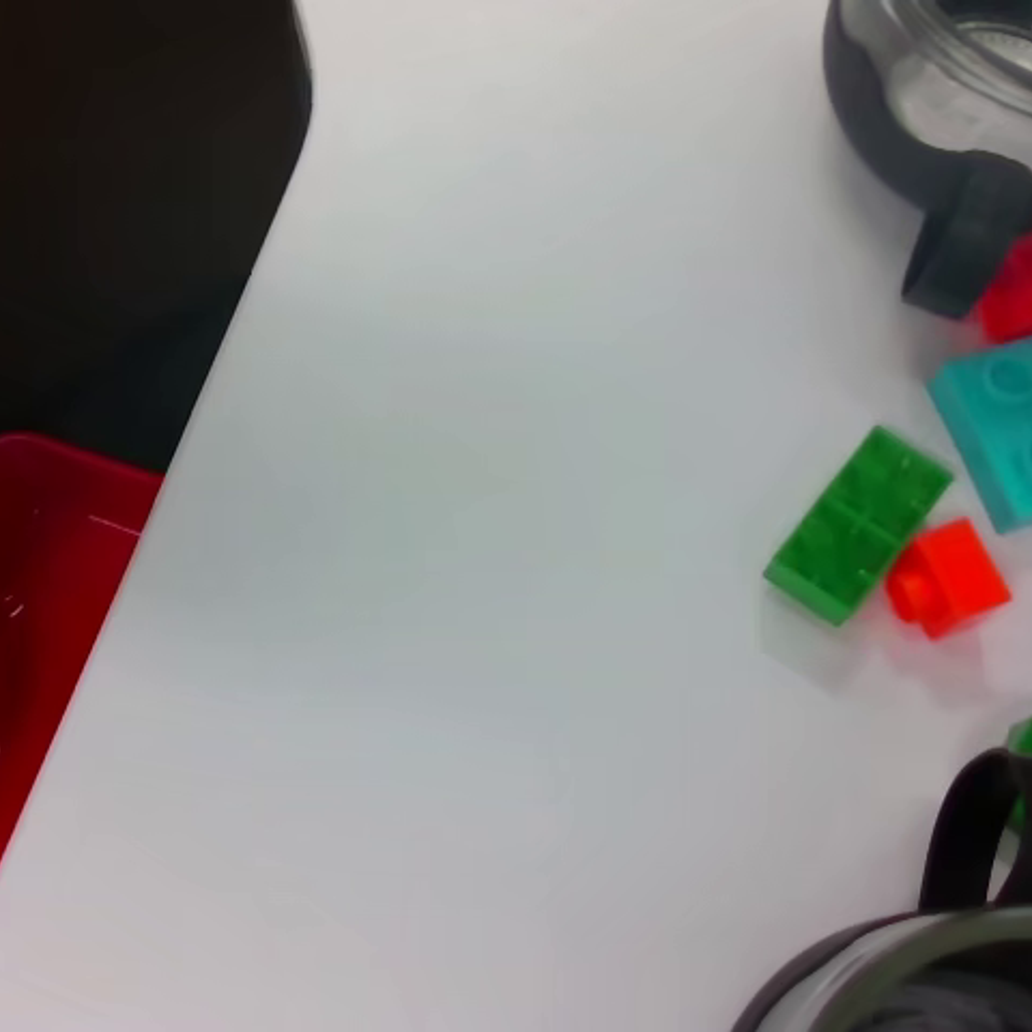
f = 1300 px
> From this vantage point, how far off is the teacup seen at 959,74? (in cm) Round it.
I'd say 21 centimetres.
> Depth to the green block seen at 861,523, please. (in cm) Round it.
23 centimetres.
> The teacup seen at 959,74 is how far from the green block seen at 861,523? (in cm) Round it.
They're about 7 centimetres apart.
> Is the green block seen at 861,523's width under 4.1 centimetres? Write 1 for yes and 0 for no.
1
